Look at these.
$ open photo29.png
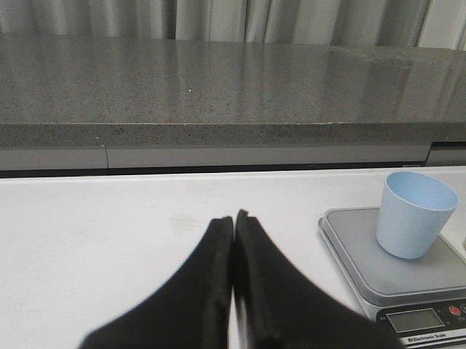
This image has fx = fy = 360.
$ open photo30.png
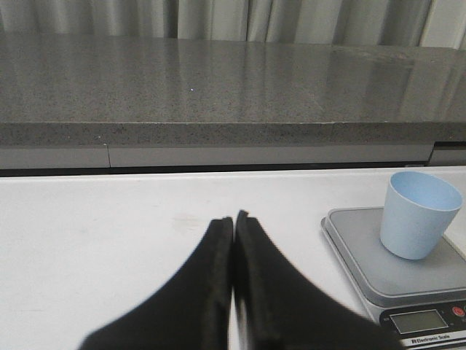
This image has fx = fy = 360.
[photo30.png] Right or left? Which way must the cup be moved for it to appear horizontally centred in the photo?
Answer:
left
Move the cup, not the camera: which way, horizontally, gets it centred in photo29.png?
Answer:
left
